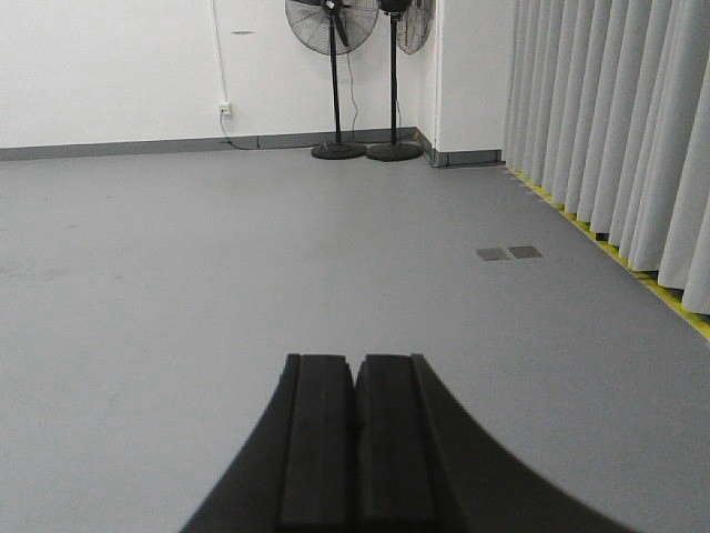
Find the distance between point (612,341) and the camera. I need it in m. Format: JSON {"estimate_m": 1.71}
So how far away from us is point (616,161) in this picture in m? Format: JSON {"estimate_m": 2.21}
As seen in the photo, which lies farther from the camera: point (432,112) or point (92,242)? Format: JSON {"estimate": "point (432,112)"}
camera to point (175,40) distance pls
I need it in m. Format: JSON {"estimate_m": 3.83}
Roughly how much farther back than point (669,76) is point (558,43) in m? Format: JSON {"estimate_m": 0.83}
